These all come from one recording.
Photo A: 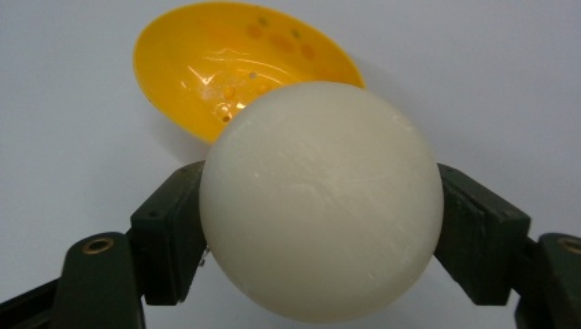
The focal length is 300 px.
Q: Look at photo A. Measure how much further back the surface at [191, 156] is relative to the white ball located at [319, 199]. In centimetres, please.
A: 12.5
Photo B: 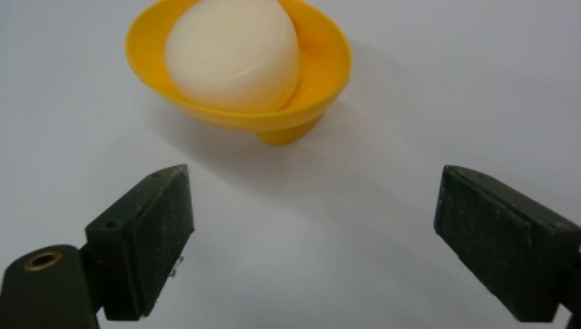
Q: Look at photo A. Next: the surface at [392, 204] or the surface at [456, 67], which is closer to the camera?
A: surface at [392, 204]
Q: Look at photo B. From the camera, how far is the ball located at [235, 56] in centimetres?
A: 13.3
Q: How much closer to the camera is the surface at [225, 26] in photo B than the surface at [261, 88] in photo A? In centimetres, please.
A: 3.2
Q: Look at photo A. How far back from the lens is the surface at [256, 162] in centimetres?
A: 7.2
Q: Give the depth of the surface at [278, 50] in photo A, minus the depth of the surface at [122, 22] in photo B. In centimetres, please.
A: -10.2
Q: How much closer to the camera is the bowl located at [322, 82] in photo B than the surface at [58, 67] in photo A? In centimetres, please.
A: 9.4
